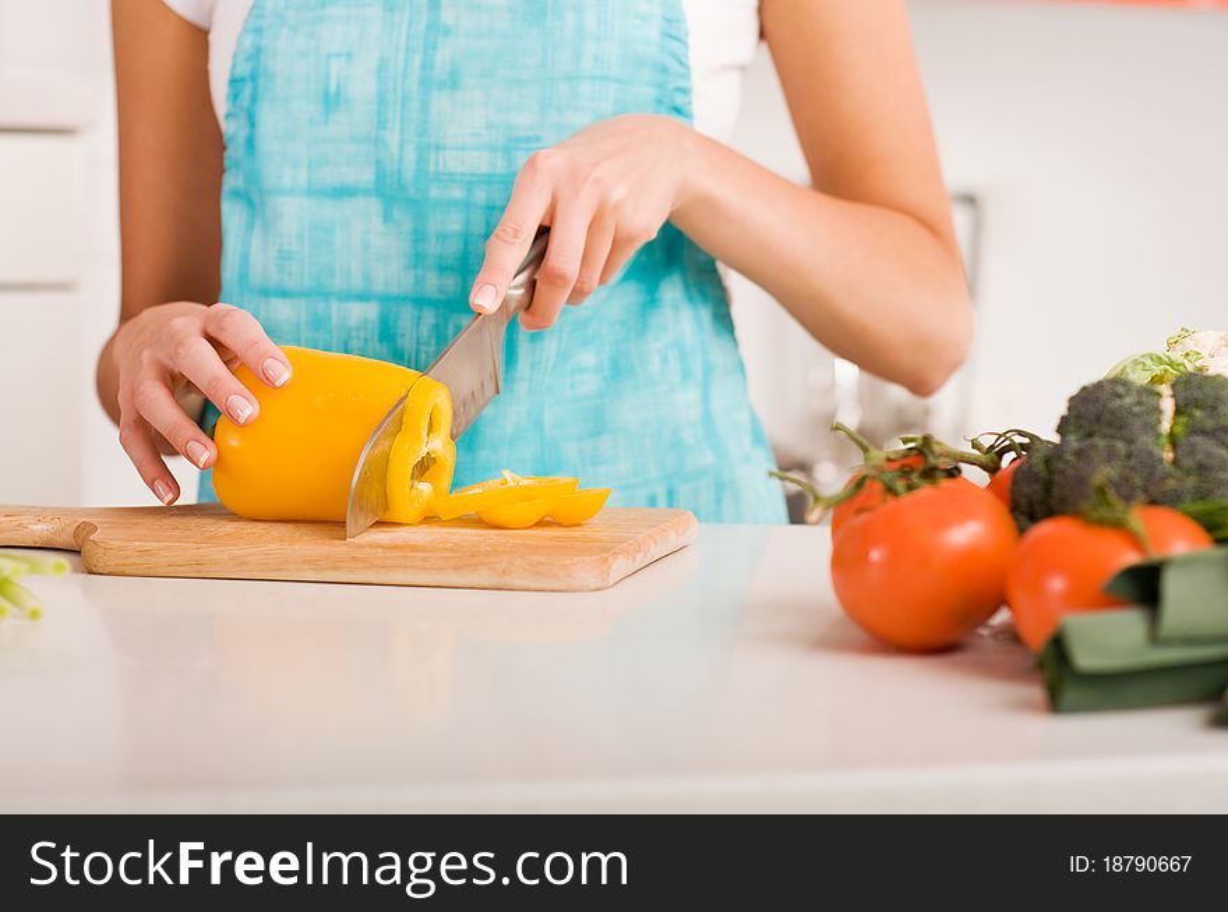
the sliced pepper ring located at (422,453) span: 8 centimeters
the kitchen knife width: 4 centimeters
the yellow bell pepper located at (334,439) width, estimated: 10 centimeters
